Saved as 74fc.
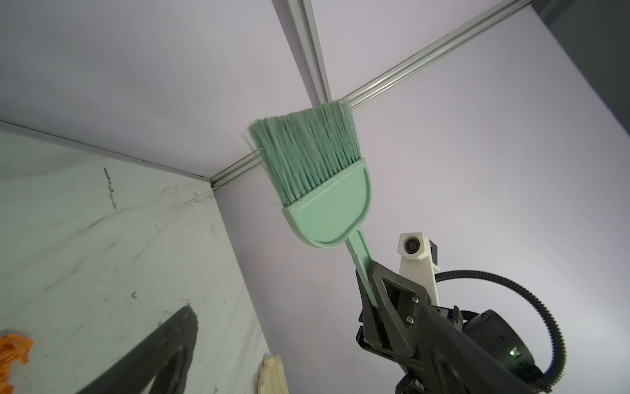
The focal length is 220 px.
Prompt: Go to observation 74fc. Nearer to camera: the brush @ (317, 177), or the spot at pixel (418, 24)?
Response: the brush @ (317, 177)

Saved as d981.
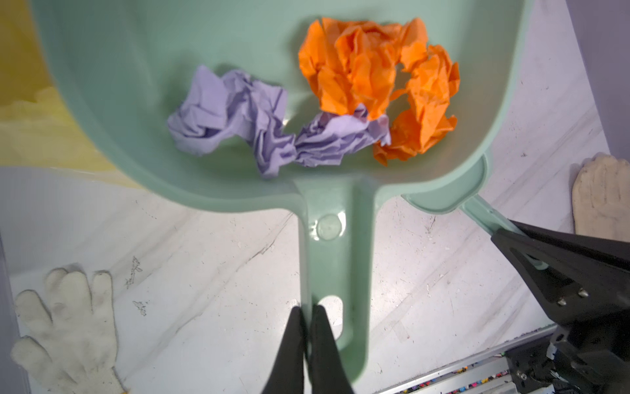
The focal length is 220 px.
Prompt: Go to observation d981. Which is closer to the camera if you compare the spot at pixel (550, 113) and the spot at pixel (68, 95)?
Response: the spot at pixel (68, 95)

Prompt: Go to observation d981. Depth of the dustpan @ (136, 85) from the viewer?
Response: around 7.2 centimetres

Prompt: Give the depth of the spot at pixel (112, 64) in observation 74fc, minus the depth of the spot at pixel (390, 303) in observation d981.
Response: -10.7 centimetres

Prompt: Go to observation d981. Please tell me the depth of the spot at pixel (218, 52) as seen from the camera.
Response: around 8.0 centimetres

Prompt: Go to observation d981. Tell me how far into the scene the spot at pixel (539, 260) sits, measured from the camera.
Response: around 20.2 centimetres

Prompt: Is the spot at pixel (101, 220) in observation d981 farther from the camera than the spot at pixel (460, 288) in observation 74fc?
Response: no

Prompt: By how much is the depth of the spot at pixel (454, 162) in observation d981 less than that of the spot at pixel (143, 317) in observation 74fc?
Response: 23.2 centimetres

